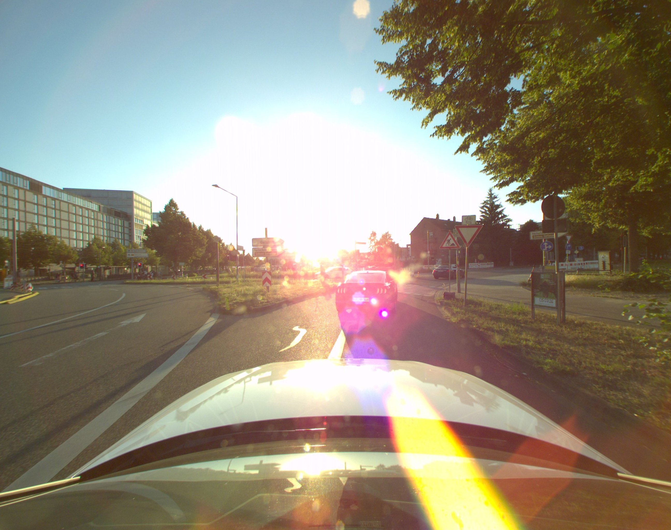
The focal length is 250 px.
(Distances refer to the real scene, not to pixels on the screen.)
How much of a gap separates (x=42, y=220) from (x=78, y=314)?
105m

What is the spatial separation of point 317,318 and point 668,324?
693cm

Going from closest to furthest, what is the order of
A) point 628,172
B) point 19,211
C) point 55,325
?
point 628,172 → point 55,325 → point 19,211

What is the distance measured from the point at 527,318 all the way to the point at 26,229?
114 metres

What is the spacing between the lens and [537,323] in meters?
6.16

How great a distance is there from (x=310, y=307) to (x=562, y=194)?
26.9 ft

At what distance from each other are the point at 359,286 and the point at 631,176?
24.1ft

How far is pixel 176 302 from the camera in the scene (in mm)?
12291

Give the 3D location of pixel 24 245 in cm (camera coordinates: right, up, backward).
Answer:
(-7055, 388, -5611)

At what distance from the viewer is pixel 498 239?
59348mm

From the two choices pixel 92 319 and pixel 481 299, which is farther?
pixel 481 299

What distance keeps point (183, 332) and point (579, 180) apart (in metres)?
9.81

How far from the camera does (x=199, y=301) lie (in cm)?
1278

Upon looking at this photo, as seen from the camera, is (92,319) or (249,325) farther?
(92,319)

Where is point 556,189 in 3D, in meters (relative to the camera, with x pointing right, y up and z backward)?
(5.08, 1.71, -5.89)

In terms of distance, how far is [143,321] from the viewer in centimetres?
766

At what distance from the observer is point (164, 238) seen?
1744 inches

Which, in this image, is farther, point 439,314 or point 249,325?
point 439,314

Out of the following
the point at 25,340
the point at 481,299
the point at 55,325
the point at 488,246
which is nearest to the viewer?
the point at 25,340

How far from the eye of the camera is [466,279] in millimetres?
24232

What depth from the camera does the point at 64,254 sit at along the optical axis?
5251 centimetres

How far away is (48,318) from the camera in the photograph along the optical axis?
27.5ft

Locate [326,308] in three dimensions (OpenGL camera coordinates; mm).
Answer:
(-538, -1699, -9560)
